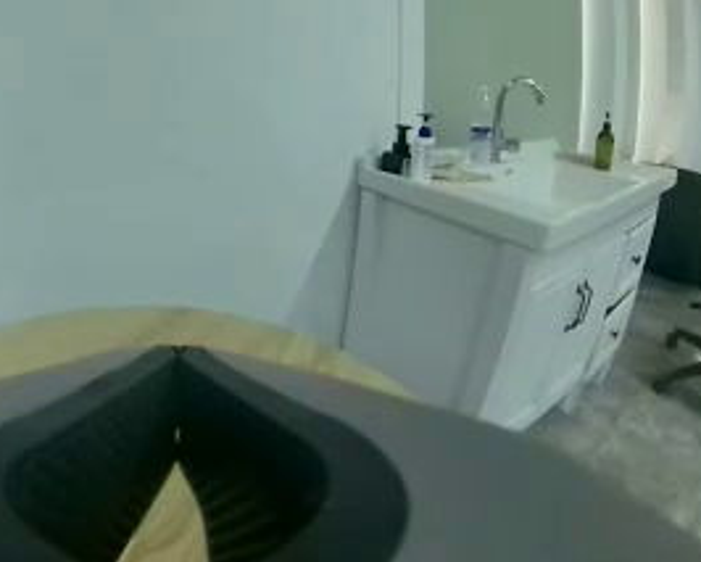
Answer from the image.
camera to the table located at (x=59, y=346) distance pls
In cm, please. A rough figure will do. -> 38
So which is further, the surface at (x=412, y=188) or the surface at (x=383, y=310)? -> surface at (x=383, y=310)
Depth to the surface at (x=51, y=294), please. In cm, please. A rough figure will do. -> 68
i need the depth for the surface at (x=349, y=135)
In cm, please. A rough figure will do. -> 95
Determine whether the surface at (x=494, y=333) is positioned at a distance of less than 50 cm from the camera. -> no
